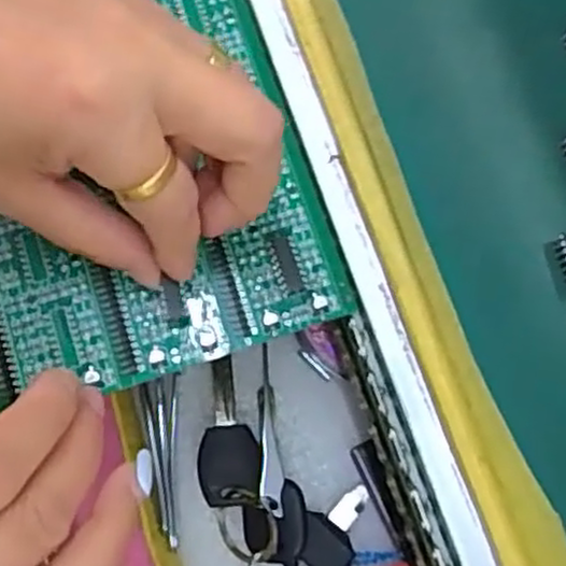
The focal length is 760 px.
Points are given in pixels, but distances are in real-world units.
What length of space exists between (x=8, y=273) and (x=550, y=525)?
0.19m

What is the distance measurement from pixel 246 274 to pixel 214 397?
3.43 inches

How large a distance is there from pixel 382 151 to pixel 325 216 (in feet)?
0.10

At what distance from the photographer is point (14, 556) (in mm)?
188

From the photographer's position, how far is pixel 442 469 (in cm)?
24.0

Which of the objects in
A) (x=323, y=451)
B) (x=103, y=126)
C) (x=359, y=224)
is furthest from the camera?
(x=323, y=451)

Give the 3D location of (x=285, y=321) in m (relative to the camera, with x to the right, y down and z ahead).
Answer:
(0.001, 0.013, 0.251)

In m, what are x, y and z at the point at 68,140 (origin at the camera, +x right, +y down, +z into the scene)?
(-0.052, -0.035, 0.183)

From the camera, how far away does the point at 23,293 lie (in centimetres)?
24.9

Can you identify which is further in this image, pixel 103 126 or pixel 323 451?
pixel 323 451

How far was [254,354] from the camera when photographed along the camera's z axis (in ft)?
1.06

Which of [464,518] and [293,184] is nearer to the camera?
[464,518]

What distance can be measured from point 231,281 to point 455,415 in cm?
8.3

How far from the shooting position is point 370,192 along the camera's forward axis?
0.827 feet

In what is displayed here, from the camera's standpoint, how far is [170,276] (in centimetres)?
23.7

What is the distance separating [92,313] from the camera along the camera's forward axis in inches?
9.77

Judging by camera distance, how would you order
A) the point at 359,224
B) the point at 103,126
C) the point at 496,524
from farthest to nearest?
the point at 359,224
the point at 496,524
the point at 103,126

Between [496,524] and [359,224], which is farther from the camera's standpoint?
[359,224]

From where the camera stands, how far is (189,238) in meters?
0.22

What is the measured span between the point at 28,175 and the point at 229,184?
0.05 metres

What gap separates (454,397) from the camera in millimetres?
237

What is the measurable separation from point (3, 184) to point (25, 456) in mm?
71

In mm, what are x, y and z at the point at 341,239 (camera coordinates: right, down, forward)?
(20, -15, 256)
